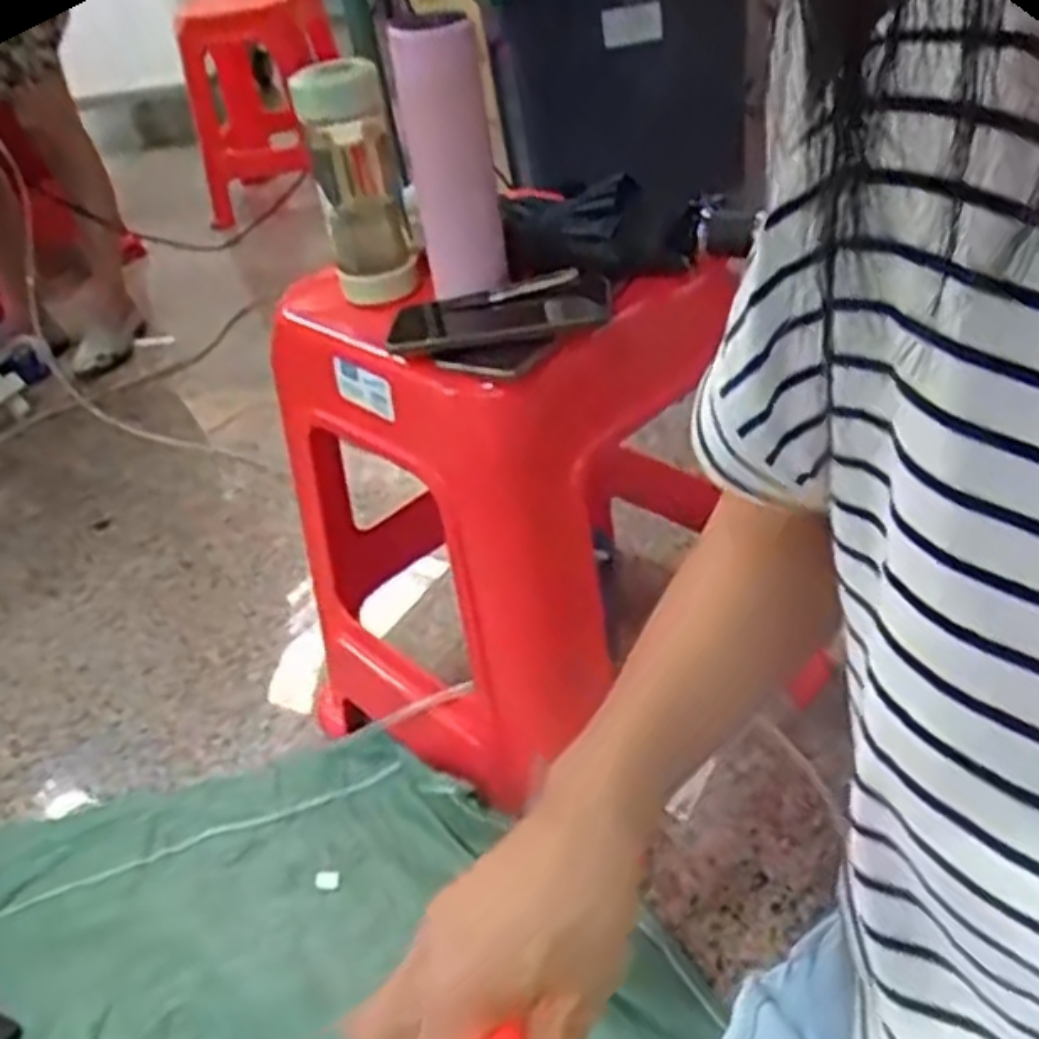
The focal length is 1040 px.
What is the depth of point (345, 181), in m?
0.78
